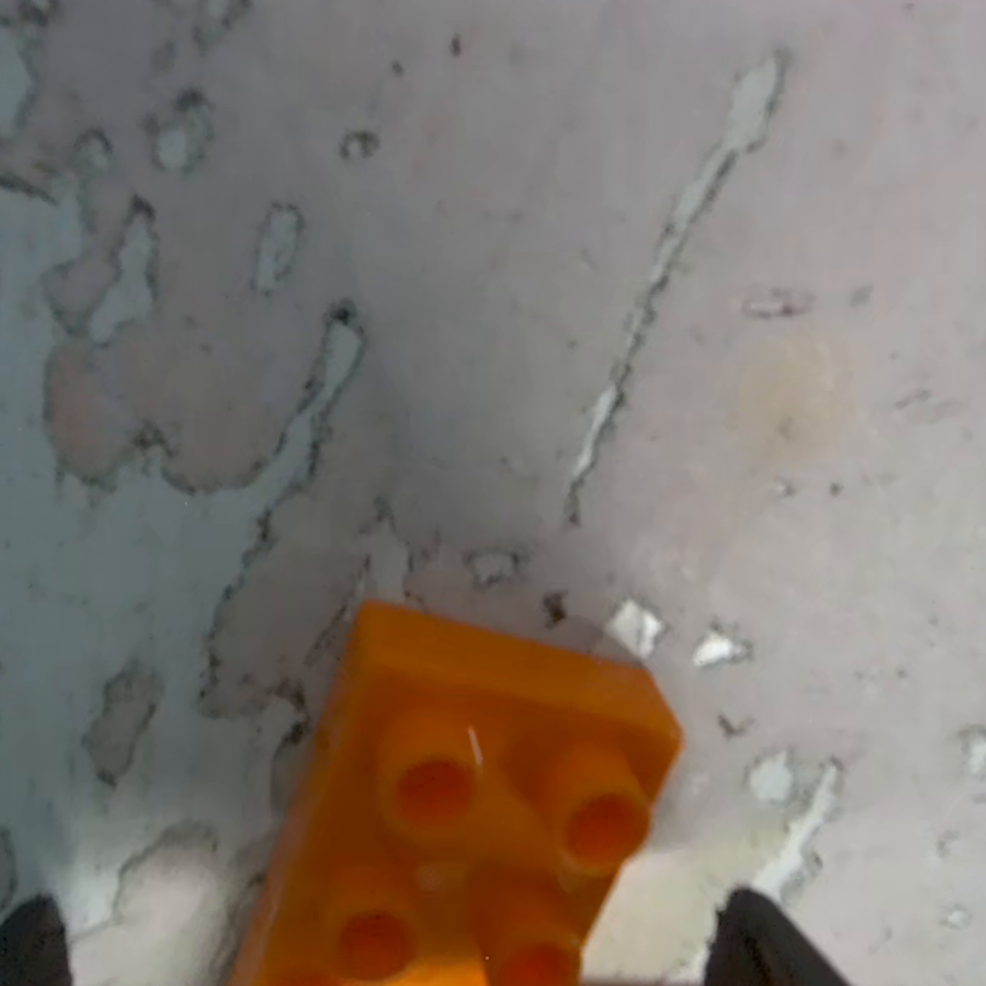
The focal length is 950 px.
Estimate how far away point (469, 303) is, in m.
0.083
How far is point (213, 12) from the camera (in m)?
0.073
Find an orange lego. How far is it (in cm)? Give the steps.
Pixel: (463, 836)
Edge pixels: (272, 863), (578, 969)
Span in the image = sqrt((578 - 272)**2 + (969 - 863)**2) = 324 px
Actual span ~ 3.1 cm
Distance from the camera = focal length * actual span / span in the image = 950 * 3.1 / 324 = 9.1 cm
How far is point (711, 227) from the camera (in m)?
0.084
